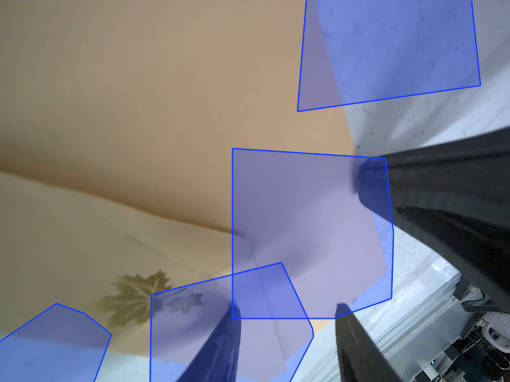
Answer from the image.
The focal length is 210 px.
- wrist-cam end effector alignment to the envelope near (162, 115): 3cm to the left and 8cm up
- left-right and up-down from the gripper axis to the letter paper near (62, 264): 6cm to the left and 5cm up
